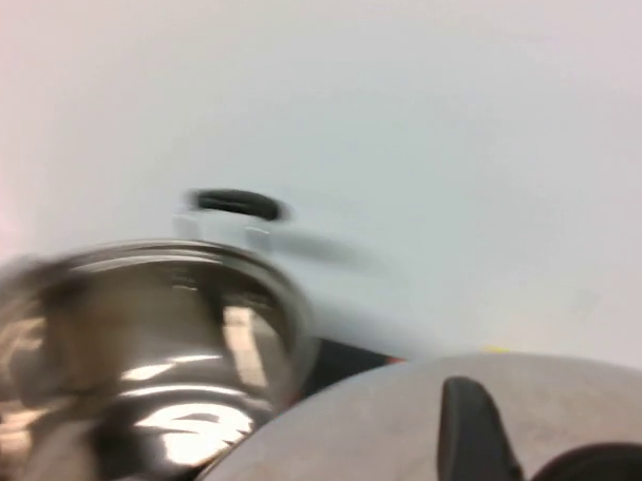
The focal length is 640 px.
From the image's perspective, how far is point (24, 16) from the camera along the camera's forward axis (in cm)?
58.7

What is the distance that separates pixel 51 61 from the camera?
599 mm

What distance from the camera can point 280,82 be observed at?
515 mm

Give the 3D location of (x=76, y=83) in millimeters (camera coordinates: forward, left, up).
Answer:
(600, 226, 145)

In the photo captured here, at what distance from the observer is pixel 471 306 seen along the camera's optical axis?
530mm

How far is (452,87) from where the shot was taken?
45.7 centimetres

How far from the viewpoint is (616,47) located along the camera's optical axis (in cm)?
39.8

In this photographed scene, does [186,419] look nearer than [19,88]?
Yes

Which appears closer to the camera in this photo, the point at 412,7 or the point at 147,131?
the point at 412,7

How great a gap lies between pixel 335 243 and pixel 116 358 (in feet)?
0.67

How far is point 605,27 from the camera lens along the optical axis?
0.40 metres

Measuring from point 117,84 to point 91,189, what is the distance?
0.421 feet

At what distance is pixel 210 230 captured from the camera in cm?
61.8

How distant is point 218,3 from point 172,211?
208mm

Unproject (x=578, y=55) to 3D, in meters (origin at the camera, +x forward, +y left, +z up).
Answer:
(0.410, -0.162, 0.117)

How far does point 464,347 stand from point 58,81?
44.4cm

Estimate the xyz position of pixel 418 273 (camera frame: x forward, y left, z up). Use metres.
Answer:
(0.540, -0.083, -0.028)

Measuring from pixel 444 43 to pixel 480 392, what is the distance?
380 millimetres

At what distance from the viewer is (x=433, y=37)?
17.59 inches

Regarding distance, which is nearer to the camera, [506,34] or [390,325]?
[506,34]

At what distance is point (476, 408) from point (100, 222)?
634mm
